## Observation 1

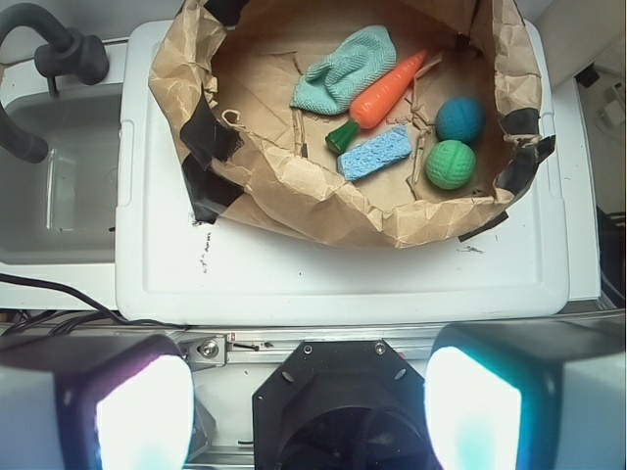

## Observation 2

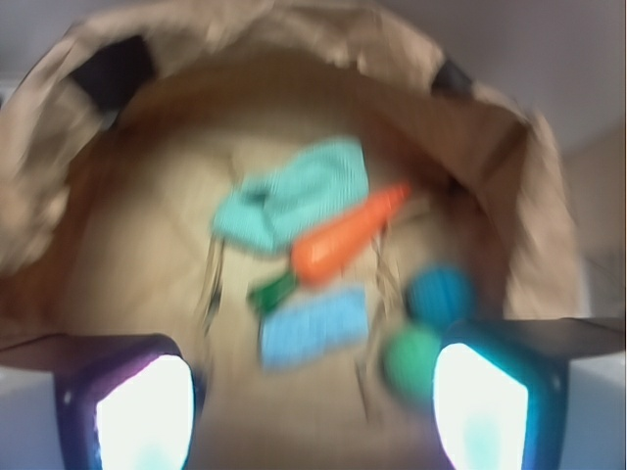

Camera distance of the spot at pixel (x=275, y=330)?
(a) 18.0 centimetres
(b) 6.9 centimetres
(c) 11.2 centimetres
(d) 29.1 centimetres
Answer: (a)
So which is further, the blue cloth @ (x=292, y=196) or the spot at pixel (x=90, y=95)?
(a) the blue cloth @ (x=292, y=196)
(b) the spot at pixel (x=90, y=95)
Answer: (a)
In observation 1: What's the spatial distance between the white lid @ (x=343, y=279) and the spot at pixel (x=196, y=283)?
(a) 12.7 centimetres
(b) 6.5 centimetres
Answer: (a)
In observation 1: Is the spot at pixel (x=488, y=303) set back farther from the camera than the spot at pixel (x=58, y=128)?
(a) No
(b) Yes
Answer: (a)
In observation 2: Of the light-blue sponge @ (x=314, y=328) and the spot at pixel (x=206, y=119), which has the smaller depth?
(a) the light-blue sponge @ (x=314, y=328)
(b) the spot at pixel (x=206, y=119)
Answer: (a)
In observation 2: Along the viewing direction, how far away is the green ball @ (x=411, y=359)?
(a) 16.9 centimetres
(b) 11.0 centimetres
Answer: (a)
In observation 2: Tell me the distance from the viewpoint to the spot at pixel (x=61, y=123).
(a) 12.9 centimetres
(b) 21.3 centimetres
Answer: (a)
